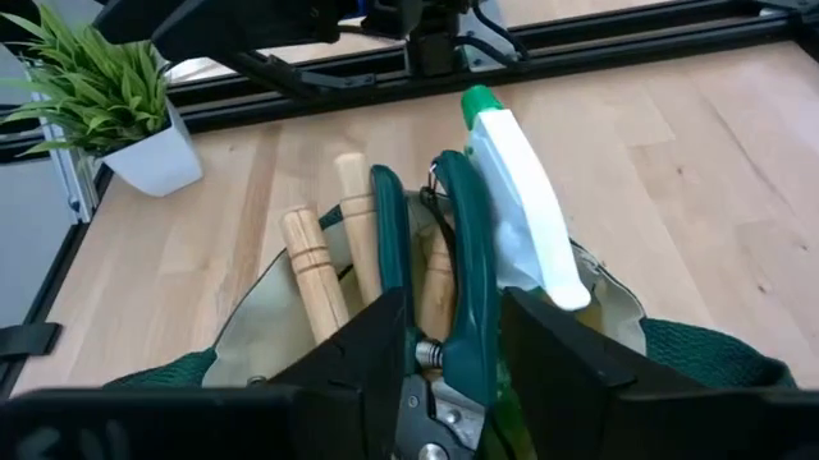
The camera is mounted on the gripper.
[request] Measure how far the handles sits above or below the gripper's centerline in the wrist view.
[reply] Down by 0.030 meters
[request] Measure how far the green nozzle sits above or below the gripper's centerline in the wrist view.
[reply] Up by 0.047 meters
[request] Looking at this frame, should the TCP go left to align with the green nozzle?
[reply] No
[request] Is the handles left or right of the gripper, and by how much?
[reply] Right by 0.012 meters
[request] side-to-side offset of the white pot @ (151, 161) from fingertips
[reply] Left by 0.246 meters
[request] If the gripper moves 0.029 meters in the direction it points, is it still short of the green nozzle, or not?
[reply] Yes
